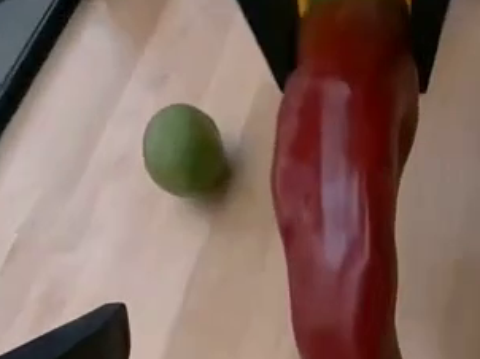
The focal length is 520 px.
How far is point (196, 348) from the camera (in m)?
0.26
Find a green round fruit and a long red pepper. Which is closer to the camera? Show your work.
Green round fruit: pixel (183, 150), depth ≈ 28.5 cm
Long red pepper: pixel (348, 105), depth ≈ 11.5 cm
Depths: 11.5 < 28.5
Closer: long red pepper
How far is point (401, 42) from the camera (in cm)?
13.3
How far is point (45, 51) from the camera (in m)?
0.54
